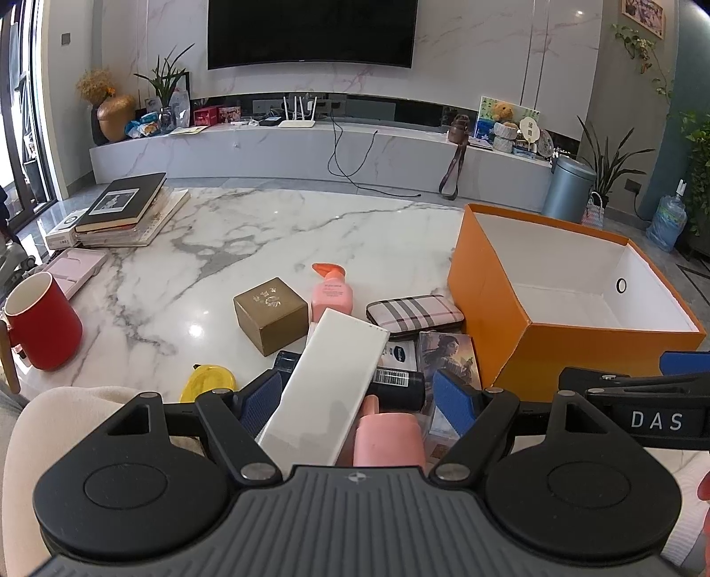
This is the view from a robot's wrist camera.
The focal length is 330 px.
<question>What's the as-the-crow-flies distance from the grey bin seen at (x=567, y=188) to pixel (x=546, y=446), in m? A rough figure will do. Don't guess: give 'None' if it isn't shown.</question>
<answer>1.8 m</answer>
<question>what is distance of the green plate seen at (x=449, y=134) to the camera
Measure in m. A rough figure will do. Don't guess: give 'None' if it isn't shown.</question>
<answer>None</answer>
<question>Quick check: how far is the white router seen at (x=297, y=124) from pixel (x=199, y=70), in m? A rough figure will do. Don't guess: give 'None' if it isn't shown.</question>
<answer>0.8 m</answer>
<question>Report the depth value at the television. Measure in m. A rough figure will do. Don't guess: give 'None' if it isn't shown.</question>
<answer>1.3 m</answer>
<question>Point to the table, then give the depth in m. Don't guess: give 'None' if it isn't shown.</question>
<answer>(x=266, y=230), 0.5 m</answer>
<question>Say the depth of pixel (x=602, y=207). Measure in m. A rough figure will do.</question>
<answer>1.5 m</answer>
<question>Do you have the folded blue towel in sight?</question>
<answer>No</answer>
